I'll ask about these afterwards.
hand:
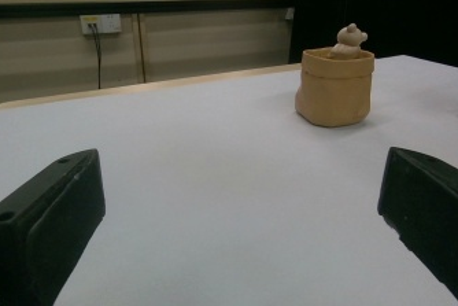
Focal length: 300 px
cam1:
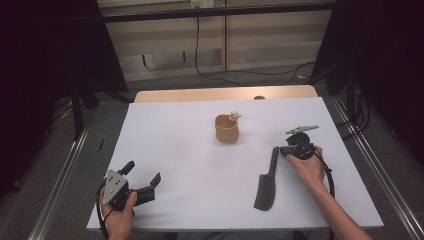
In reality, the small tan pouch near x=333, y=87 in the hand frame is 8 centimeters wide.
